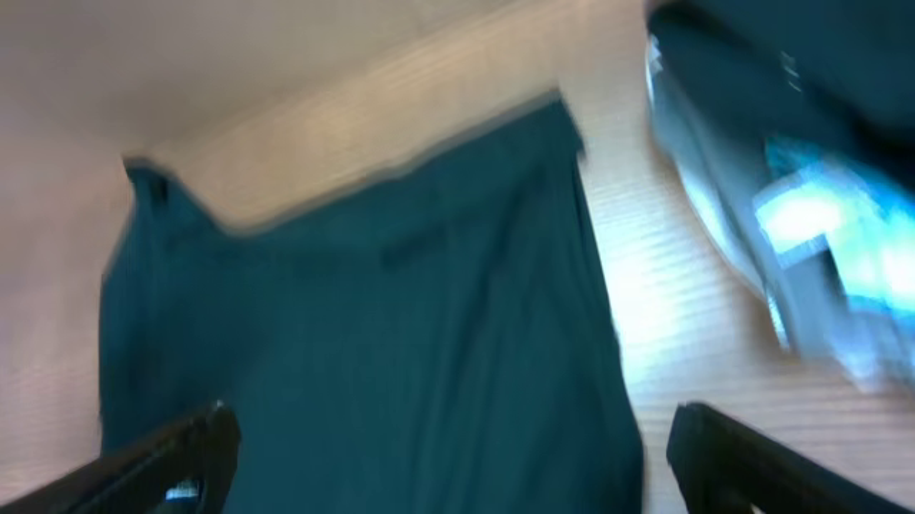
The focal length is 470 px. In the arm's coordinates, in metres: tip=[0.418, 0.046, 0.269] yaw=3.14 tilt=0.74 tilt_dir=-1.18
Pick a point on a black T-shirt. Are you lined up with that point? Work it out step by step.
Black T-shirt: pixel (392, 327)
Going straight down, the gripper lands at: (577, 384)
Offset right in the image ≈ -0.159 m
Offset up in the image ≈ 0.047 m
Image right, in the arm's axes = (cos(yaw), sin(yaw)) = (cos(3.14), sin(3.14)) = (-1.000, 0.002)
Image up, in the arm's axes = (-sin(yaw), cos(yaw)) = (-0.002, -1.000)
Move = offset right × image right + offset up × image up = -0.159 × (-1.000, 0.002) + 0.047 × (-0.002, -1.000) = (0.159, -0.047) m
Goal = tip + move = (0.418, 0.046) + (0.159, -0.047) = (0.577, -0.001) m
Distance to move = √(0.159² + (-0.047)²) = 0.166 m
Lined up (within 0.02 m)? 0.166 ≥ 0.02, so no
